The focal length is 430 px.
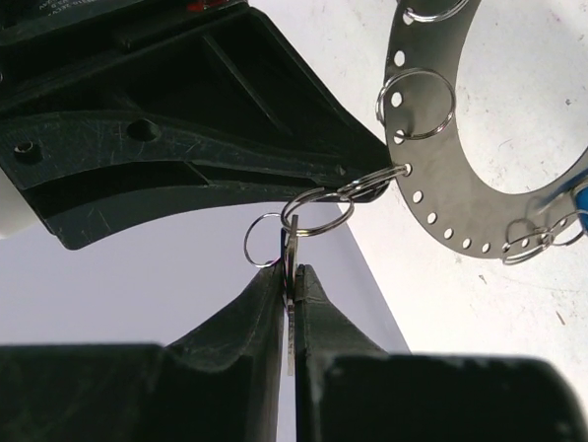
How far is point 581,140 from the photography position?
28.3 cm

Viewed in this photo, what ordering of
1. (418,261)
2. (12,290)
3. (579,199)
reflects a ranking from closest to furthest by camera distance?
(579,199), (418,261), (12,290)

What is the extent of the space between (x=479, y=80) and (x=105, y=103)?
1.033ft

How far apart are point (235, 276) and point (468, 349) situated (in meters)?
0.39

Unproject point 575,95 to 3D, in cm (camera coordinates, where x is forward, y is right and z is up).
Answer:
(27.6, 18.8, 8.4)

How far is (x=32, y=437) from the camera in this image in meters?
0.03

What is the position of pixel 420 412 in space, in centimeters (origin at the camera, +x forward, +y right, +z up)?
(3.0, 0.9, -1.4)

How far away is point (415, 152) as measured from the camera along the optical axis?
14.4cm

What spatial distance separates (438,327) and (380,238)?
0.15 m

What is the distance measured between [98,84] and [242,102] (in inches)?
1.78

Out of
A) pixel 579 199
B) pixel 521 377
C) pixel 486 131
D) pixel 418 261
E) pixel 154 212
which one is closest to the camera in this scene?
pixel 521 377

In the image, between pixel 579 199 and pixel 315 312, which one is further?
pixel 579 199

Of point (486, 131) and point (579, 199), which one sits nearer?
point (579, 199)

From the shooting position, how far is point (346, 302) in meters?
0.75

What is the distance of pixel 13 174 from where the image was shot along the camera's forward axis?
127 mm

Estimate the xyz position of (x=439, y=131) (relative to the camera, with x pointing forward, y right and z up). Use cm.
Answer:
(14.1, 4.9, 3.0)

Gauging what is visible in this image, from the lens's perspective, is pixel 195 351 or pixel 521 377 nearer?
pixel 521 377

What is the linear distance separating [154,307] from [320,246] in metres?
0.30

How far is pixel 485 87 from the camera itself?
1.141ft

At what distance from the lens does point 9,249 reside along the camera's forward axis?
0.68m

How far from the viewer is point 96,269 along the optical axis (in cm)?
69.5

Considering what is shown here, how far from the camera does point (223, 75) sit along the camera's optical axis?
0.493 feet

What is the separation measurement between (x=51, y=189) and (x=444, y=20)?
140 millimetres
